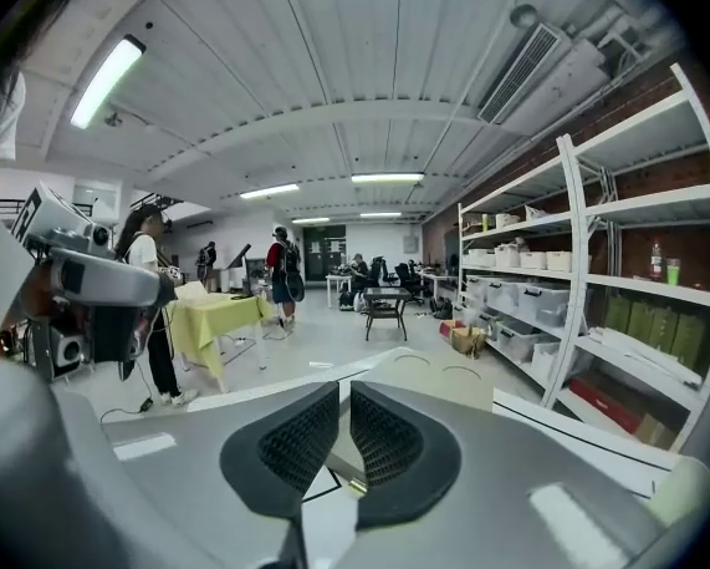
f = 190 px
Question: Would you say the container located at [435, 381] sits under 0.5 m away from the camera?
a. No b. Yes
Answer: b

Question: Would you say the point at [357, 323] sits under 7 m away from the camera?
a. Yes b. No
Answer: a

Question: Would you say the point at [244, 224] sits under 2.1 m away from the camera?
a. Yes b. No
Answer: b

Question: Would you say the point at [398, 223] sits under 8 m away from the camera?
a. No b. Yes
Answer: b

